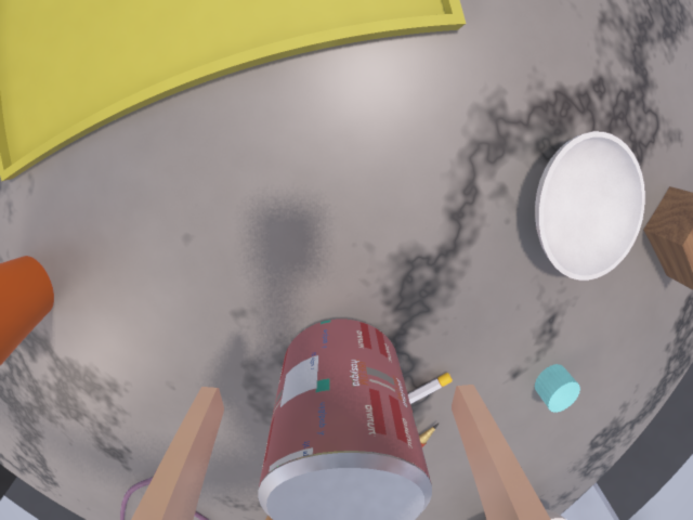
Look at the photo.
the cap offset from gripper (L/R):
159mm to the right
TCP correction for the block at pixel (674, 235):
235mm to the right and 48mm up
left-right and up-down from the gripper axis to the can:
2mm to the right and 11mm down
fingertip distance (the bowl at pixel (589, 205)):
196mm
Fingers up or down in cam image for the spot at pixel (44, 100):
up
the spot at pixel (212, 75) offset from fingertips along pointing direction:
87mm
distance from camera to the block at pixel (674, 235):
169mm
